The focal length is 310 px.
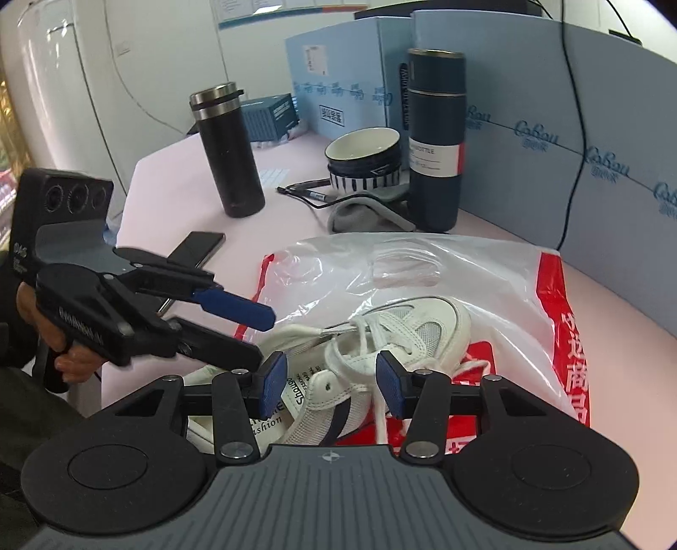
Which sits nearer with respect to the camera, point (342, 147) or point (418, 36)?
point (418, 36)

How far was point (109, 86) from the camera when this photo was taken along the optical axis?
4.427ft

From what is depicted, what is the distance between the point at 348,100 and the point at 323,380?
0.57 metres

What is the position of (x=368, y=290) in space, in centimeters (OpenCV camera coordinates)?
(4.0, 0.8, 31.3)

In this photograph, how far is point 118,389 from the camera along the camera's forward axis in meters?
0.27

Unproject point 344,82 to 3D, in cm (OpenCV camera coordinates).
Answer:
(3.2, -38.9, 52.6)

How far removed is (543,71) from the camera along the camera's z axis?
213 millimetres

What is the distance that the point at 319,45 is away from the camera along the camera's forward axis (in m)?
0.54

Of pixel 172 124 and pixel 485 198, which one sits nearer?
pixel 485 198

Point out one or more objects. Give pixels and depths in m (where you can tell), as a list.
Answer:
- phone [199, 250]: 0.415 m
- tall navy bottle [436, 140]: 0.303 m
- white laces [372, 334]
- pale pink tabletop [178, 178]: 0.688 m
- grey folded cloth [368, 212]: 0.359 m
- striped bowl [364, 161]: 0.398 m

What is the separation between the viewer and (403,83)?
42.5 cm

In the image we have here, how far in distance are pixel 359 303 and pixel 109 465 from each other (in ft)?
0.89

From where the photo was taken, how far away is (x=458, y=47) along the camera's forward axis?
273 mm

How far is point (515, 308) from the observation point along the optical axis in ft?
0.83

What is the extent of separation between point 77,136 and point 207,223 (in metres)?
1.64

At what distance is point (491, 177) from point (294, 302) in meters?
0.29

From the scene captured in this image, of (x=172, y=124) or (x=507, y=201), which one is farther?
(x=172, y=124)

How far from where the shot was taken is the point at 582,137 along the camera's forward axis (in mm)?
219
